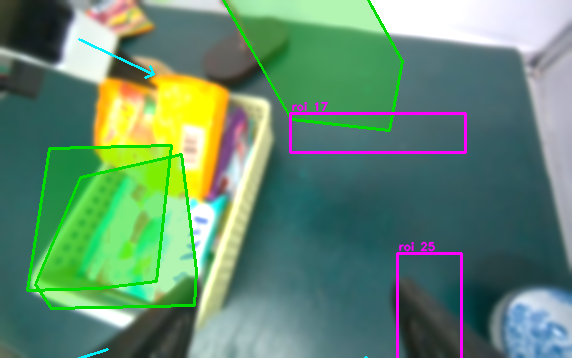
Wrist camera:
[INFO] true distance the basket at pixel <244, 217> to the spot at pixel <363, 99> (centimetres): 31.6
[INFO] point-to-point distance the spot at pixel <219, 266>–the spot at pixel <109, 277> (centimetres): 13.8
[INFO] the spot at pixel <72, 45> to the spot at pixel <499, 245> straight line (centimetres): 48.9
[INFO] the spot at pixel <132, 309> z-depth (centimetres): 22.4
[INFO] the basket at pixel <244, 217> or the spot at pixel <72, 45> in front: spot at pixel <72, 45>
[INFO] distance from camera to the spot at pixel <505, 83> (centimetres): 40.5
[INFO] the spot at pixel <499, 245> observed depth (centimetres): 28.9
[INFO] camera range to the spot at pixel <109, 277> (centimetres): 24.6
